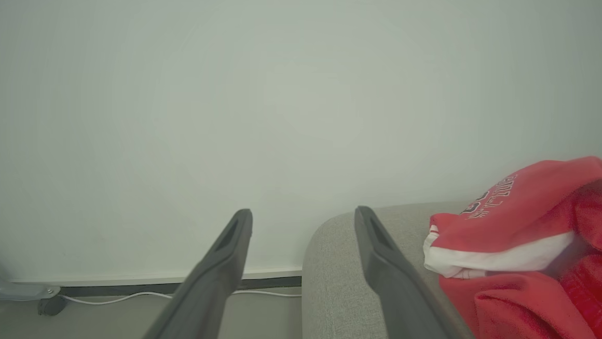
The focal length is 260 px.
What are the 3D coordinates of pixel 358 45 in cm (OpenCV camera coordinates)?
(10.4, -22.4, 48.4)

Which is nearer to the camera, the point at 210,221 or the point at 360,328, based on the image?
the point at 360,328

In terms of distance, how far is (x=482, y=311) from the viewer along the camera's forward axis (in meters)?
0.174

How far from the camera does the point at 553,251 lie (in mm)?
173

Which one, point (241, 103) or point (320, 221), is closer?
point (241, 103)

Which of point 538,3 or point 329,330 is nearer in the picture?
point 329,330

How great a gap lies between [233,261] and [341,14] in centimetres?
49.1

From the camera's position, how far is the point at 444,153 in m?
0.578

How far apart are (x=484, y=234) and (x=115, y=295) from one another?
37.88 inches

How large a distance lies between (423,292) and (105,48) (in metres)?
0.625

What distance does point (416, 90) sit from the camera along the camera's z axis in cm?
51.9

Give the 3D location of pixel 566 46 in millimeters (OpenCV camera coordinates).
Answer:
(507, -236, 482)

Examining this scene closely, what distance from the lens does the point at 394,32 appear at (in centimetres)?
47.6

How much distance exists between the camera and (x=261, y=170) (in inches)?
23.17

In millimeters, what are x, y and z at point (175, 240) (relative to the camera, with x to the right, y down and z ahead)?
(-341, 192, 673)

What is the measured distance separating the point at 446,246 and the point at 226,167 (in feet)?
1.560

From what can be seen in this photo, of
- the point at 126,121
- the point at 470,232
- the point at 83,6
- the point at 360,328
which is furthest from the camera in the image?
the point at 126,121

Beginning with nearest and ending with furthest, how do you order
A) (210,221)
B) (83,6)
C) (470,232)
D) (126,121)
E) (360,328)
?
(470,232) < (360,328) < (83,6) < (126,121) < (210,221)

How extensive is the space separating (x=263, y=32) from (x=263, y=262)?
56.5 centimetres

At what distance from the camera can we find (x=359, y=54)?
19.27 inches

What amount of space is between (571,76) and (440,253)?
1.861 feet

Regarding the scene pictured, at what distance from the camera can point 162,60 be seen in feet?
1.603

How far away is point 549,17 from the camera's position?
462mm
